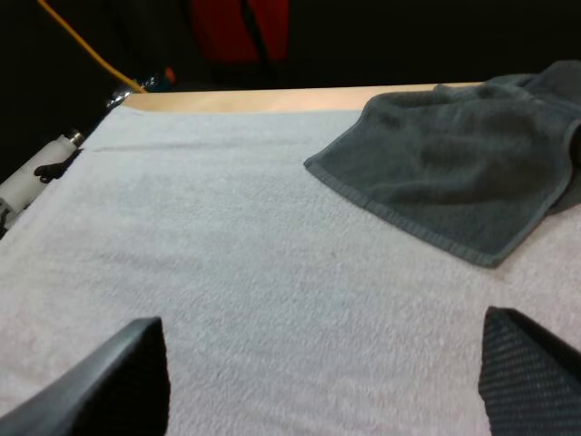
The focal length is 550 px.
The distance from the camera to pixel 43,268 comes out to 744 mm.
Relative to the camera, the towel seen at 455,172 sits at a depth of 602 mm.
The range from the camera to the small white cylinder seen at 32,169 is 985 mm.
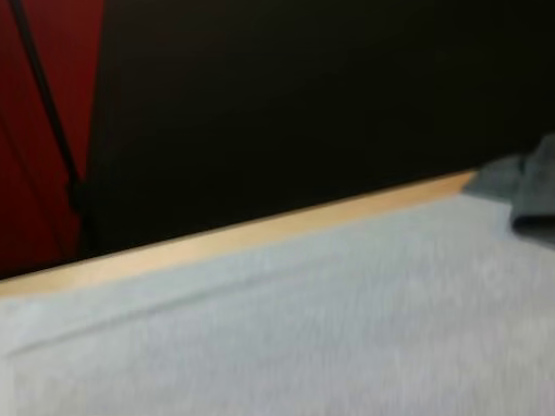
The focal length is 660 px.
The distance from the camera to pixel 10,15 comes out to 1107 mm.
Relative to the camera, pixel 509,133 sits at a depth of 918 mm.
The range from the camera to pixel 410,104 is 924 mm.
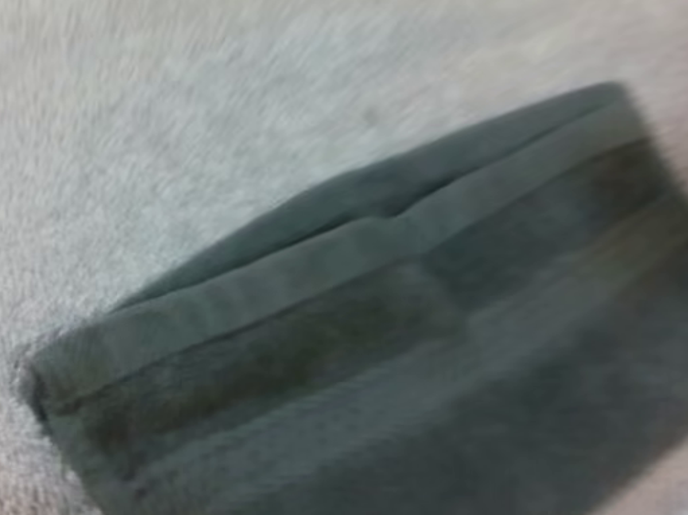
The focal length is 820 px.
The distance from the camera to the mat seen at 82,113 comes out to 246 mm.
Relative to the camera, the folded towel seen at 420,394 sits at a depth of 239 mm.
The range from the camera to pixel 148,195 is 248 mm.
